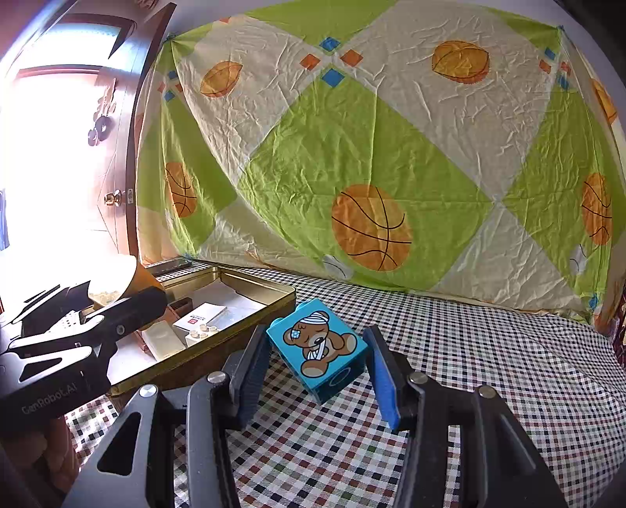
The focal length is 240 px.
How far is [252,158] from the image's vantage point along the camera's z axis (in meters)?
0.47

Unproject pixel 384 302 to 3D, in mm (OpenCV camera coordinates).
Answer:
(124, 61, 423)

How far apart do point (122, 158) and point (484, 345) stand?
111.6 centimetres

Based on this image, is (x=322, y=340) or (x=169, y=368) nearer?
(x=322, y=340)

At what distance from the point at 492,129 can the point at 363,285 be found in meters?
0.42

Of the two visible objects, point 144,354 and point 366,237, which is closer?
point 144,354

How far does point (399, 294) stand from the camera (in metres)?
0.47

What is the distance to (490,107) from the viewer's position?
0.925 ft

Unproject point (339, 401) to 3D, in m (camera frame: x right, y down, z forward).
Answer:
(0.023, 0.128, 0.206)

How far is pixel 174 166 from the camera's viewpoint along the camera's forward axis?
0.55 meters

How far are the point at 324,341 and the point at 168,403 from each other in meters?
0.07

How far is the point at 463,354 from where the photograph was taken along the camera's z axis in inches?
10.57

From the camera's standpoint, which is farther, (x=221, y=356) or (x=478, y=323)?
(x=478, y=323)

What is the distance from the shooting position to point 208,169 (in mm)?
534

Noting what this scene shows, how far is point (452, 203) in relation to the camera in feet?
1.20

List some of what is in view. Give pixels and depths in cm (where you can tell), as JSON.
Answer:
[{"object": "tin tray", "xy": [250, 285], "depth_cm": 40.3}, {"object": "white studded brick", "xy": [202, 332]}]

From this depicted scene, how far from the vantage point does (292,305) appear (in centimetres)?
33.4

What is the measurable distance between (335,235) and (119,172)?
824 millimetres
